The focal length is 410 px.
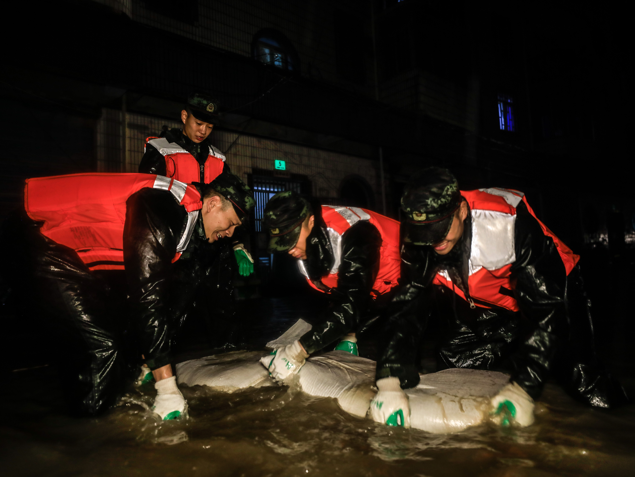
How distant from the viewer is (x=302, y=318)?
14.3 ft

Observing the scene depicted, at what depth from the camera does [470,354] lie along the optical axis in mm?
2364

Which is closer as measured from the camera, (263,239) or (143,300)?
(143,300)

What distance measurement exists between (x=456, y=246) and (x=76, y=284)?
5.94ft

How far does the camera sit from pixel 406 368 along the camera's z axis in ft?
6.06

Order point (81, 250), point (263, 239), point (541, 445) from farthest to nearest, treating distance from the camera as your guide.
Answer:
1. point (263, 239)
2. point (81, 250)
3. point (541, 445)

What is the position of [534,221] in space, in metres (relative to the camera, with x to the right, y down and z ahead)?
(0.88, -0.07, 1.67)

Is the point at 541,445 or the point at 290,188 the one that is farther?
the point at 290,188

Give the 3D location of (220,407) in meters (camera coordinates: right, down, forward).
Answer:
(-0.46, 0.79, 1.90)

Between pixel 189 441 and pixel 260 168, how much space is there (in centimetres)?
619

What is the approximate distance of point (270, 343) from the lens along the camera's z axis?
2.53m

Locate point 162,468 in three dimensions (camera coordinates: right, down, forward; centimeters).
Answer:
(-52, 76, 134)

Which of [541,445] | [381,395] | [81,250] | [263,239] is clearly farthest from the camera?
[263,239]

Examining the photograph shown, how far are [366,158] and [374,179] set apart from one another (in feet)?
1.69

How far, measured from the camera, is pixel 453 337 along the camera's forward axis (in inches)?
95.6

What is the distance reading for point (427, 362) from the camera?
2.65m

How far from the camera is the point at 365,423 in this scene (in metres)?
1.70

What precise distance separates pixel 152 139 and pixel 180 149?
21 centimetres

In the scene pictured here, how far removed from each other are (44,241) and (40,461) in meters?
0.97

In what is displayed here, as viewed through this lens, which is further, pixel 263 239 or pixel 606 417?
pixel 263 239

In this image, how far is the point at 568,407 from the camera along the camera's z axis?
1.78m

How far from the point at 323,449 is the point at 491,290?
3.88 ft
